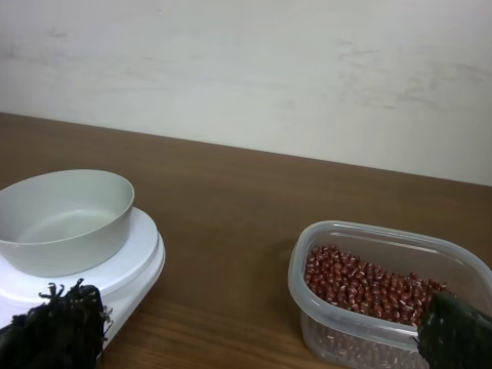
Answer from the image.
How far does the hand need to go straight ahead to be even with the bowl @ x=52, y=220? 21.4 centimeters
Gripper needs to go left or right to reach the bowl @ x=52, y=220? left
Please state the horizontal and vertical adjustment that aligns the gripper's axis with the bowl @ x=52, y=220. 21.8 centimeters to the left, 10.1 centimeters down
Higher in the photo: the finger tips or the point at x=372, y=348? the finger tips
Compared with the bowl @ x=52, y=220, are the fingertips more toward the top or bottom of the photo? bottom
